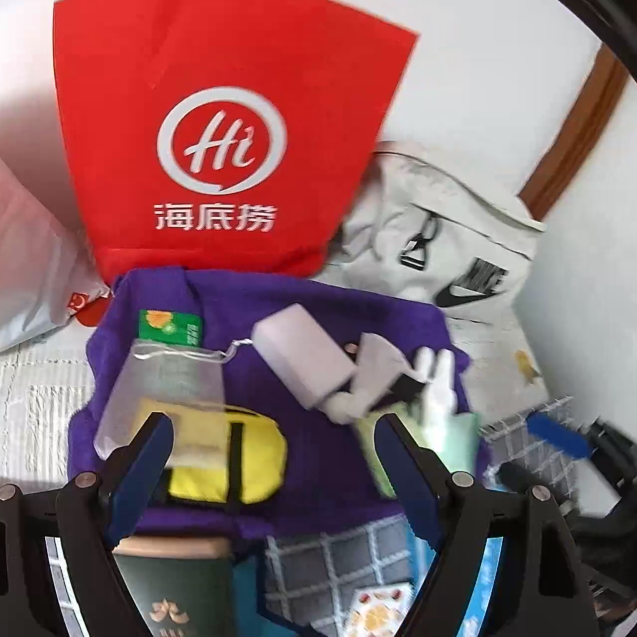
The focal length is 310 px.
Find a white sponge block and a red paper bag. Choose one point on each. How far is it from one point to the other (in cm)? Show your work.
White sponge block: pixel (305, 357), depth ≈ 24.7 cm
Red paper bag: pixel (222, 119), depth ≈ 15.5 cm
Offset across the image ≈ 16.4 cm
Depth offset = 24.7 - 15.5 = 9.2 cm
Total distance = √(offset across the image² + depth offset²) = √(16.4² + 9.2²) = 18.8 cm
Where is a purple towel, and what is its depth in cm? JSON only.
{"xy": [327, 492], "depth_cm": 21.6}
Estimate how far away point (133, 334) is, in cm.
23.6
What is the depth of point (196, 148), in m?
0.171
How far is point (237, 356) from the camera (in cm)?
26.8
